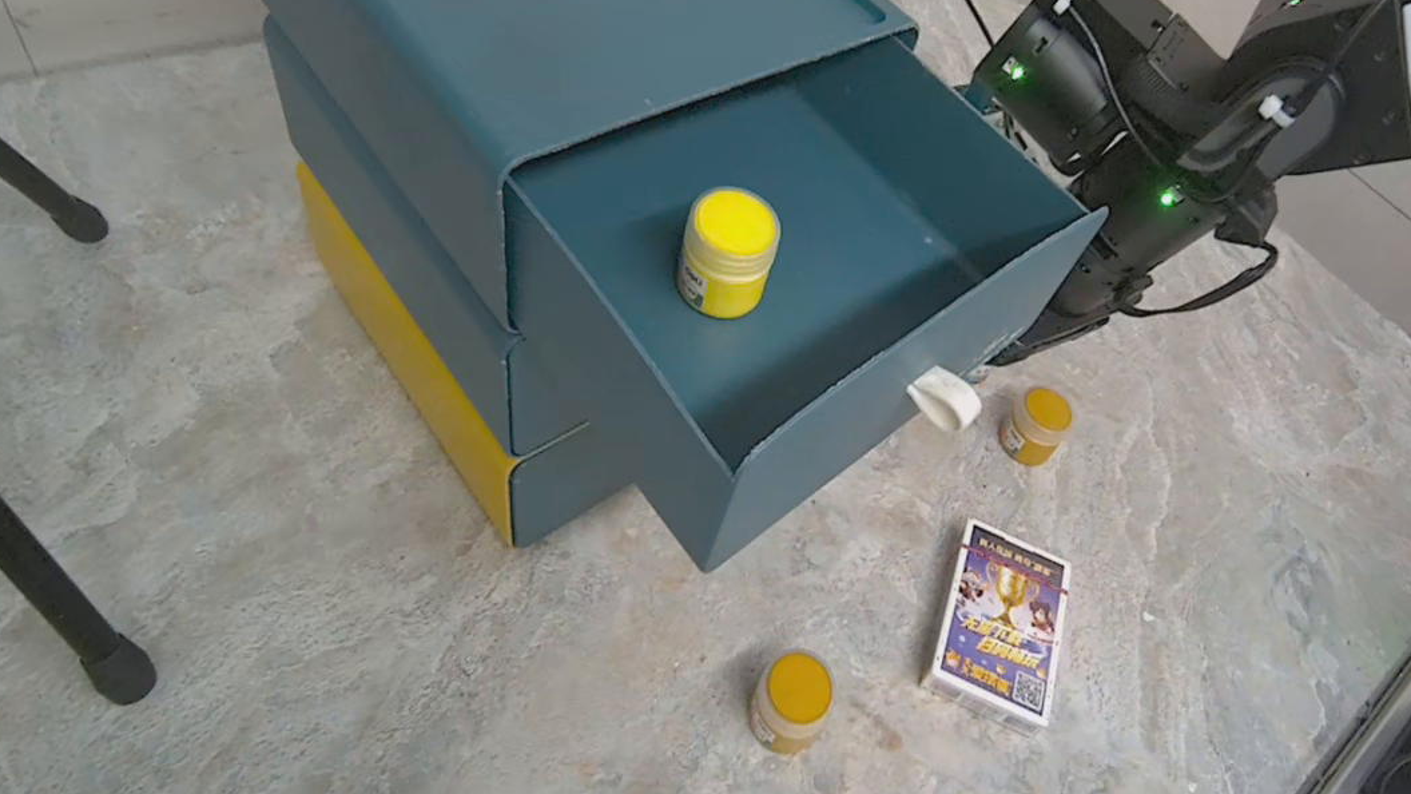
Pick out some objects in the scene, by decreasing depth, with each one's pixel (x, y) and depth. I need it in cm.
- small yellow jar: [1033, 427]; 50.5 cm
- small yellow jar: [791, 702]; 37.7 cm
- small yellow jar: [730, 243]; 30.2 cm

